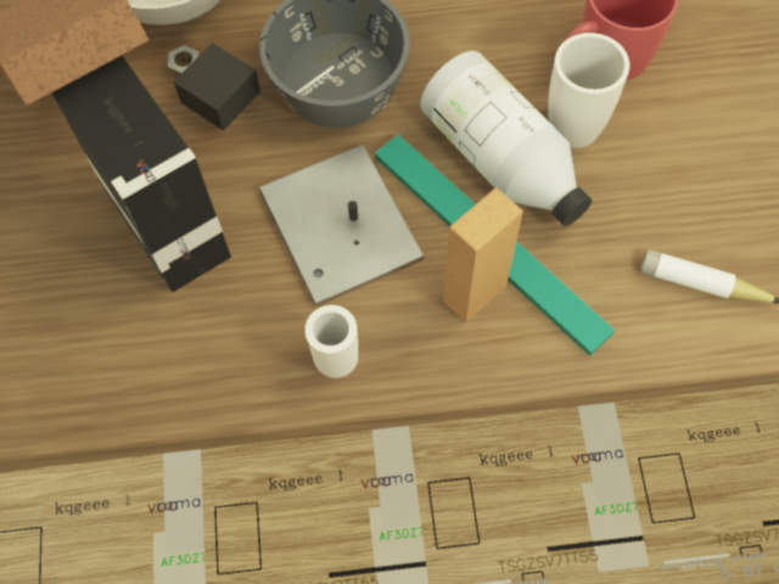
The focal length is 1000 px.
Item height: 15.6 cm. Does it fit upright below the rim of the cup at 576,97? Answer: No
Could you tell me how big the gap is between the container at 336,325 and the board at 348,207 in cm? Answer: 2.7
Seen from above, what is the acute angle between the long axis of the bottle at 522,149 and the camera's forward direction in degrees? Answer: 36
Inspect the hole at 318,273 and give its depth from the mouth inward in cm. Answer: 0.7
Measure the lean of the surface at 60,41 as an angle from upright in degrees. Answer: 40
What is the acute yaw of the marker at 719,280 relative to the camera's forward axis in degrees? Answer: 69
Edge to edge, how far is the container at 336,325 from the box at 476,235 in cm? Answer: 7.6
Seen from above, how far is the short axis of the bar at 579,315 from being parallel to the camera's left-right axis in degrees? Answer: 41
